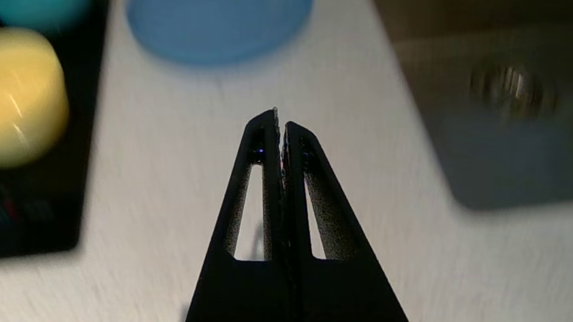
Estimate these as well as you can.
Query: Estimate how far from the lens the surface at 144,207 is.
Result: 36.2 cm.
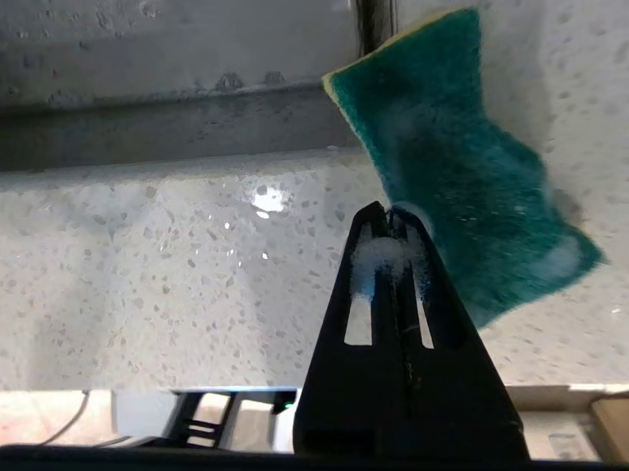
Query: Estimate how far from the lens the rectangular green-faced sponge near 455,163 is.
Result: 12.2 cm.
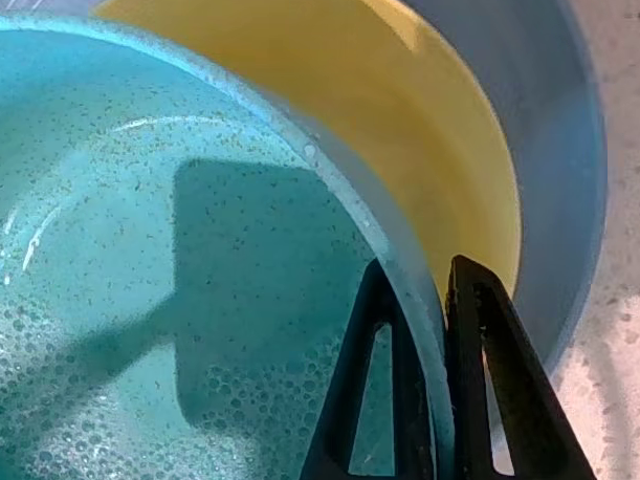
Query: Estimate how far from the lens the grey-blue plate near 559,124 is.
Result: 19.3 cm.
